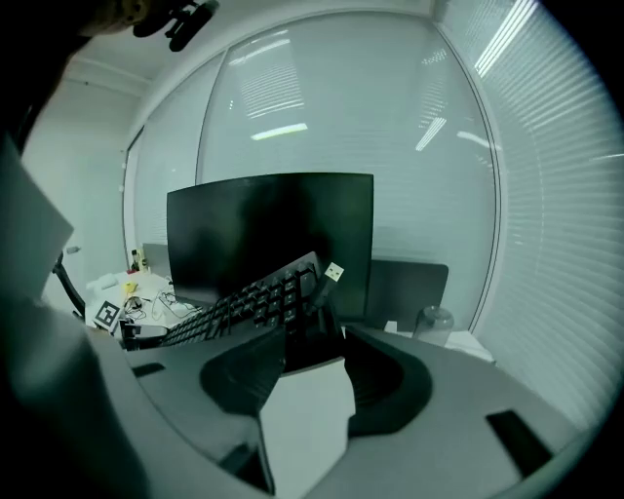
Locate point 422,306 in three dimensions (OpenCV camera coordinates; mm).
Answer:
(338, 173, 383)

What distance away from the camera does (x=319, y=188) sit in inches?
12.57

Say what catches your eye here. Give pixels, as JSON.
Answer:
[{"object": "loose USB plug", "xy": [332, 271]}]

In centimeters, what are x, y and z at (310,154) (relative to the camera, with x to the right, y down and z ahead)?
(-1.2, -32.4, 44.0)

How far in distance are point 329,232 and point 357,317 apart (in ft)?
0.746

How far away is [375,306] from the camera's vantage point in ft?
1.382

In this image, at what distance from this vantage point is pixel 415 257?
0.414 m

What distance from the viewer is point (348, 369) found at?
86 mm

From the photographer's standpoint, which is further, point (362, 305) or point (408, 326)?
point (408, 326)

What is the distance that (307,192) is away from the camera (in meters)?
0.322

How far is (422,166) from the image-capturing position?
0.359m

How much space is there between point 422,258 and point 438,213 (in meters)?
0.151

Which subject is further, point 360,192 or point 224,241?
point 224,241

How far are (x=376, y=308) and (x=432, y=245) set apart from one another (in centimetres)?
26.8

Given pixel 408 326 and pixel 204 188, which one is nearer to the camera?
pixel 204 188

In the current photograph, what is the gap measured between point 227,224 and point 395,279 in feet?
1.583

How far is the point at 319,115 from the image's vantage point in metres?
0.404

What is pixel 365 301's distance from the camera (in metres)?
0.347
